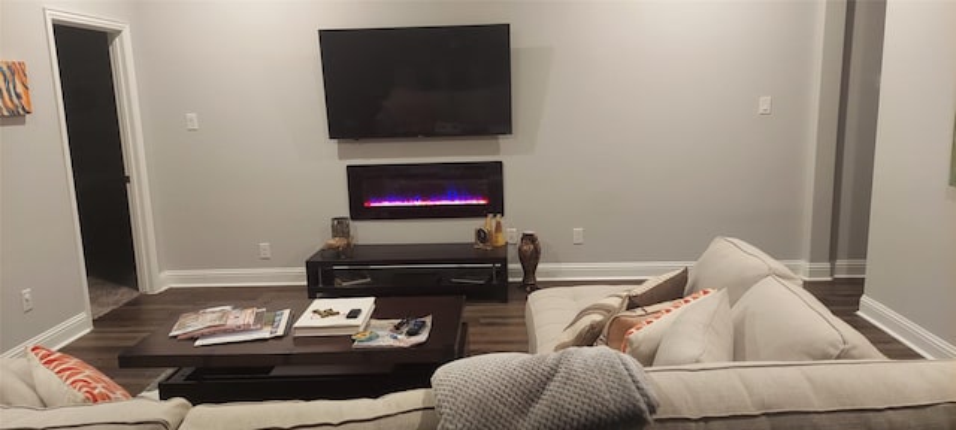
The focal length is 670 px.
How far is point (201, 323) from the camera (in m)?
2.967
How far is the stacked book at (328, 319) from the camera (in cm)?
290.0
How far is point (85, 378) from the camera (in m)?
1.494
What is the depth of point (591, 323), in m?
2.143
